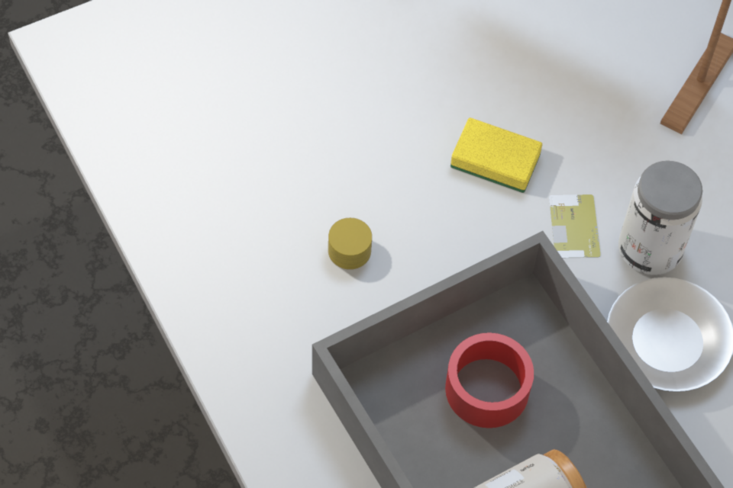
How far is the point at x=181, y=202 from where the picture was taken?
2.17 metres

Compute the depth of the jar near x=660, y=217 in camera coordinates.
2.03 metres

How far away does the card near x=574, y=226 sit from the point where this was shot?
2.16 metres

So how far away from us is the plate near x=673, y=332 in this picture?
2.09 metres

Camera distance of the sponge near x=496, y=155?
2.18 metres

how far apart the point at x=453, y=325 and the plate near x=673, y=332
0.25 metres

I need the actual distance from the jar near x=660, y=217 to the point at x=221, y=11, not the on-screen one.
0.64 metres

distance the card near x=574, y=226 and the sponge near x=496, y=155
0.13 metres

